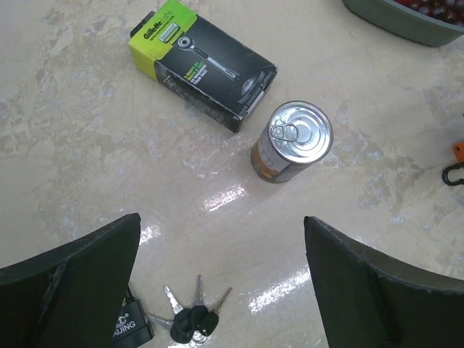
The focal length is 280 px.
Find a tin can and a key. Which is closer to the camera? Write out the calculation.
Tin can: pixel (295, 139), depth ≈ 31.0 cm
Key: pixel (210, 322), depth ≈ 34.4 cm
Compare the depths: 31.0 < 34.4
Closer to the camera: tin can
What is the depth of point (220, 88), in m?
0.37
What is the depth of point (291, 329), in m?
0.36
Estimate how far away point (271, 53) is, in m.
0.46
